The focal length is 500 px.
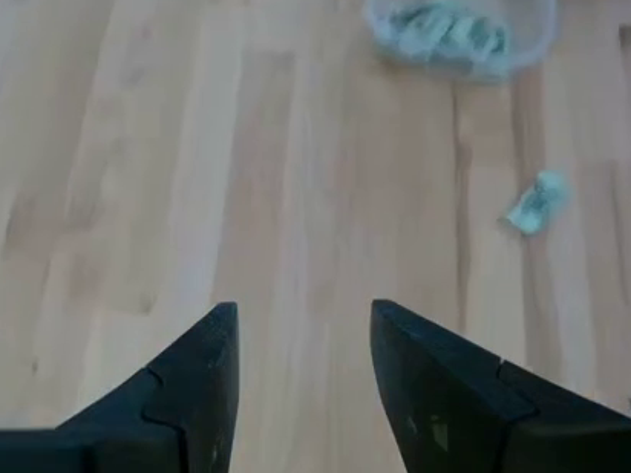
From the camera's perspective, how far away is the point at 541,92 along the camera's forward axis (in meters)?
0.44

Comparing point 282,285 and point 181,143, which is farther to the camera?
point 181,143

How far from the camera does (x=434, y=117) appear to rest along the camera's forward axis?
42.9 centimetres

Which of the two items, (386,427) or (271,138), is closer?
(386,427)

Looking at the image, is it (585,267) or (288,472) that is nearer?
(288,472)

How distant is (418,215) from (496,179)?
0.226ft

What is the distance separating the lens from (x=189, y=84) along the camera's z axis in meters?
0.44

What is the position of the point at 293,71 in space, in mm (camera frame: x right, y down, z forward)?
(-21, -149, 445)

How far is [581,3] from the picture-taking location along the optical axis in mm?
463

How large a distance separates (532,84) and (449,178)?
11.3 cm

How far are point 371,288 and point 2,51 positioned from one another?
42.0cm

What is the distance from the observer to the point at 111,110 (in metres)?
0.43

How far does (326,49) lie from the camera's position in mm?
452

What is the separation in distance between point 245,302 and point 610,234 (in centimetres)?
27.9

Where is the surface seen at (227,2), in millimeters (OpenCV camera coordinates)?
(-86, -227, 470)

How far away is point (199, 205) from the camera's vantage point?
1.324 ft

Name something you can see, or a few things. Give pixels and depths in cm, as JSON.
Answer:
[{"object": "container", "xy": [464, 19], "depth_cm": 43.5}, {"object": "packet", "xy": [541, 201], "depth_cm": 40.2}]

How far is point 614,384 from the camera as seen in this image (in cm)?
36.6
